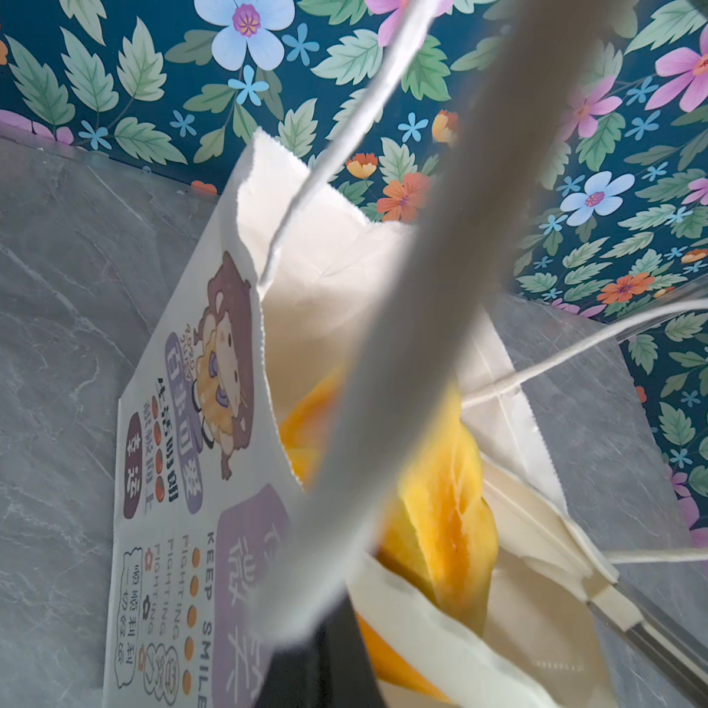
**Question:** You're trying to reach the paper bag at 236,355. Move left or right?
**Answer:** left

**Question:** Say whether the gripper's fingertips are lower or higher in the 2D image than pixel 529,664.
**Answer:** higher

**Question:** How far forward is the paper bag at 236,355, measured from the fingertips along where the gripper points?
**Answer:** 62 millimeters

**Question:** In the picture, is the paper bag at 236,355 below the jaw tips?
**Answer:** no

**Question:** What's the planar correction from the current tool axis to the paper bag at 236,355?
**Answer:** left: 28 millimeters, up: 27 millimeters

